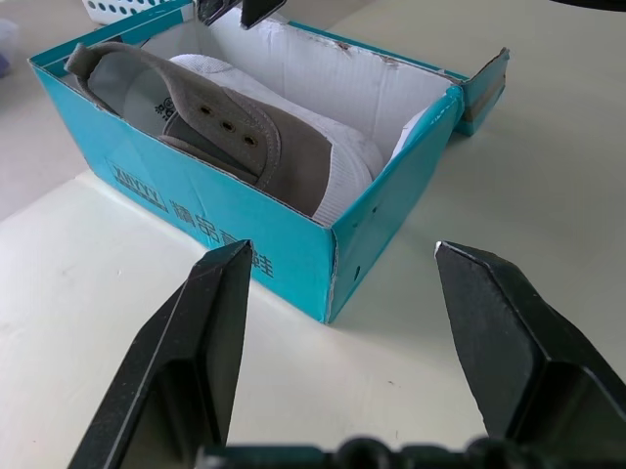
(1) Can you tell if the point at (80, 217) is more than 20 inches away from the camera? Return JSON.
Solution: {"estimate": false}
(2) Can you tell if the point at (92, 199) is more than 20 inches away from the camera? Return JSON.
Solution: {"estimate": false}
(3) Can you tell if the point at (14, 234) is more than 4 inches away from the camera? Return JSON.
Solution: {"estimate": true}
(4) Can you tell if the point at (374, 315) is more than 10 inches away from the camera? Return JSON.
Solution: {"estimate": false}
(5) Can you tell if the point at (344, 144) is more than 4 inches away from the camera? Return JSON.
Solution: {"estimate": true}
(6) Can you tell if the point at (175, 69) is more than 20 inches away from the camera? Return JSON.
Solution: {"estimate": false}
